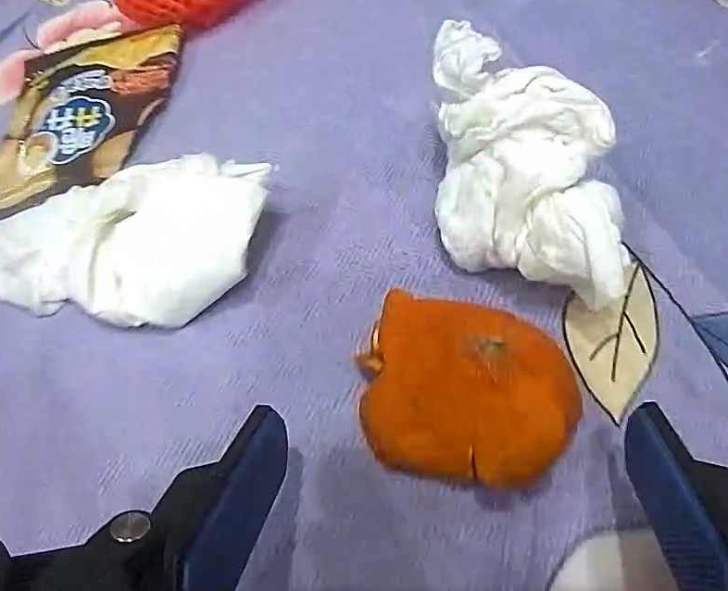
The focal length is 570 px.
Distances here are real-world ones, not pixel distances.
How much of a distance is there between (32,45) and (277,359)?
1.082ft

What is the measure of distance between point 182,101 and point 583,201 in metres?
0.187

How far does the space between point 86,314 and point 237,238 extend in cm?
6.3

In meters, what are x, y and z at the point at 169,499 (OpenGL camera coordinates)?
(-0.034, -0.034, -0.088)

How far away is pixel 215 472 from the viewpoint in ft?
0.315

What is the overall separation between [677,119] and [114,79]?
25.2cm

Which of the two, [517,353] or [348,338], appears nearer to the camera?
[517,353]

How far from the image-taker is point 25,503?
0.136 metres

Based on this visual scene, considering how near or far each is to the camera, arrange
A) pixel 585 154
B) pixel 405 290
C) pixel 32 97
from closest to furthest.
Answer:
pixel 585 154
pixel 405 290
pixel 32 97

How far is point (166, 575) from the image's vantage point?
7.3 centimetres

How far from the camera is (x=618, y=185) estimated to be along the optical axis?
177 mm

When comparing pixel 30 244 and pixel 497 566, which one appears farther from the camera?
pixel 30 244

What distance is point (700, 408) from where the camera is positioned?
128mm

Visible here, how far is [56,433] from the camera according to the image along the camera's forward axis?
0.149 m

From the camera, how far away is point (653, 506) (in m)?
0.094

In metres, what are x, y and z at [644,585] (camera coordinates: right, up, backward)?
(0.061, -0.068, -0.106)

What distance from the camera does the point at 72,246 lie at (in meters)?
0.171

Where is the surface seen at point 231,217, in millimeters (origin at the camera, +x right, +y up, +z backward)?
(-39, 22, -161)

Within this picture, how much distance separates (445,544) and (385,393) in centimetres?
3.8

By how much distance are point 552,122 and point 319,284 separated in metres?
0.081

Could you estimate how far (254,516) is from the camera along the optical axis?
0.103 metres

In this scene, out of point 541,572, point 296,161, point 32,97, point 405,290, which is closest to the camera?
point 541,572

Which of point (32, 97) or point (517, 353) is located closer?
point (517, 353)
